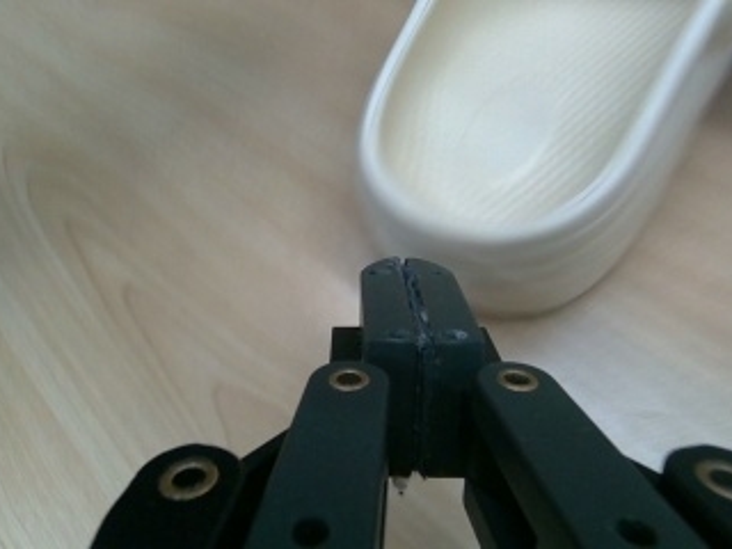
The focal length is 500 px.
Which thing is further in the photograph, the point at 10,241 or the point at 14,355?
the point at 10,241

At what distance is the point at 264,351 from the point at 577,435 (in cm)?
12.3

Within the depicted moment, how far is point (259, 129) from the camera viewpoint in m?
0.21

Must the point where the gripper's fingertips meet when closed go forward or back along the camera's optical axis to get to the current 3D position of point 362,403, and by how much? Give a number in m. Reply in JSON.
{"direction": "back", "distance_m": 0.045}

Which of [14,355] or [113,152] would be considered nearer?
[14,355]

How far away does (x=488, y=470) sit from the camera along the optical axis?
0.235 ft

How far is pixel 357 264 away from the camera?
176mm

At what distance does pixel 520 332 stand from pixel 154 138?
178 millimetres

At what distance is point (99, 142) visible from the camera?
22.9cm

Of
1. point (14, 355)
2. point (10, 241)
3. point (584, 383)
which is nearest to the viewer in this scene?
point (584, 383)

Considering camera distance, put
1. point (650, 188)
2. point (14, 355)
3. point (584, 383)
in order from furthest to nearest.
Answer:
point (14, 355), point (650, 188), point (584, 383)

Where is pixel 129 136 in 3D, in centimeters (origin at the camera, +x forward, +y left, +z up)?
(22.7, 10.9, 6.4)

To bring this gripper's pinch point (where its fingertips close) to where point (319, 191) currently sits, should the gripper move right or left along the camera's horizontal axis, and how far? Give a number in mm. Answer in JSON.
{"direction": "left", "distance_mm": 26}

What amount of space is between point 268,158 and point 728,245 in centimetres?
16.6

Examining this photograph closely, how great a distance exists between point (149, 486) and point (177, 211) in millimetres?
163

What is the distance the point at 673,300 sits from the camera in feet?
0.49

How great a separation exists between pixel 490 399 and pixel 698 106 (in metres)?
0.17

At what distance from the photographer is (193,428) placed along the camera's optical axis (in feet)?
0.53

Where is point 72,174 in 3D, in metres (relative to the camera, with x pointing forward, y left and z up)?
(0.223, 0.133, 0.045)

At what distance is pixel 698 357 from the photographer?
142 mm

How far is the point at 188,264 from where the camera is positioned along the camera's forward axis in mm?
189

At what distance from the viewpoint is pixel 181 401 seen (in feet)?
0.54

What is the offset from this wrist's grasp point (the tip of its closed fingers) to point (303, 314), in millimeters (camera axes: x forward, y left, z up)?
(59, 30, -7)

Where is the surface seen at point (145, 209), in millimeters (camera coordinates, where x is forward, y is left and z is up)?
(206, 92, 27)

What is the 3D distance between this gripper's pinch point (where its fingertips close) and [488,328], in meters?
0.06

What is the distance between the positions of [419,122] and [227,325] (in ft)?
0.34

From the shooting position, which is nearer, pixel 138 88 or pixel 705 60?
pixel 705 60
